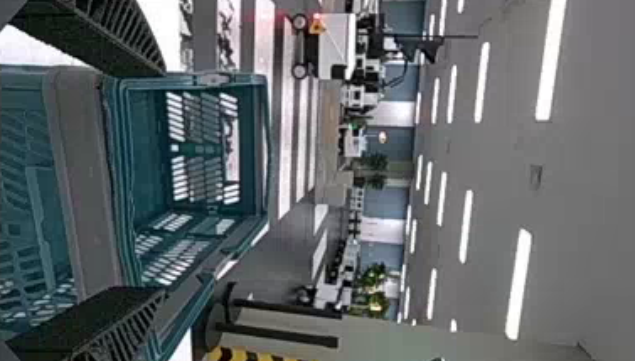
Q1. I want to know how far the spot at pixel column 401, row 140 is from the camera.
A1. 43.7 feet.

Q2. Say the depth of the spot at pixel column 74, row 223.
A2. 0.7 feet.

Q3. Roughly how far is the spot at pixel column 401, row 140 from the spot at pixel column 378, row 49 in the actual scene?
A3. 14.8 feet.

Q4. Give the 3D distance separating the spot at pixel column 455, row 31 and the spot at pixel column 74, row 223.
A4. 30.4 feet.

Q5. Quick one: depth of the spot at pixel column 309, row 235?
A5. 21.1 feet.

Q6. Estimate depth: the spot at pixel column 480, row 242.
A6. 17.9 feet.

